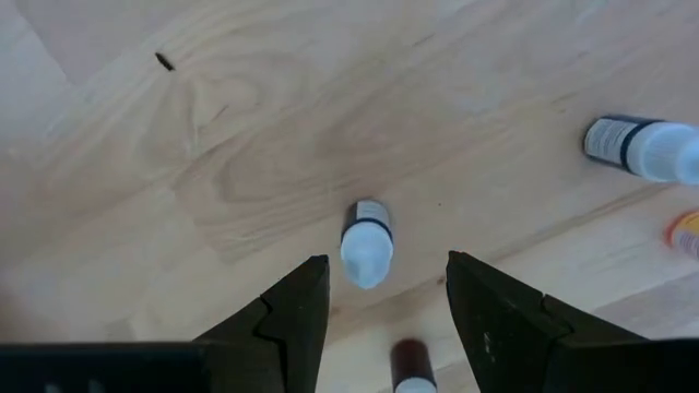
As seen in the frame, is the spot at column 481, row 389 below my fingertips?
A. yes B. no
A
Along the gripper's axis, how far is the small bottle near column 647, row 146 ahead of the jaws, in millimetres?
8 millimetres
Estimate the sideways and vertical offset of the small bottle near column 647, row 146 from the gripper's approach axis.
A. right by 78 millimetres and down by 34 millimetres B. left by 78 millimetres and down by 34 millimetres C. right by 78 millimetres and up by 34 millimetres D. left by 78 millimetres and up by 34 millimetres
C
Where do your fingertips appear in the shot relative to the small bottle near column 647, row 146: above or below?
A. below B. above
A
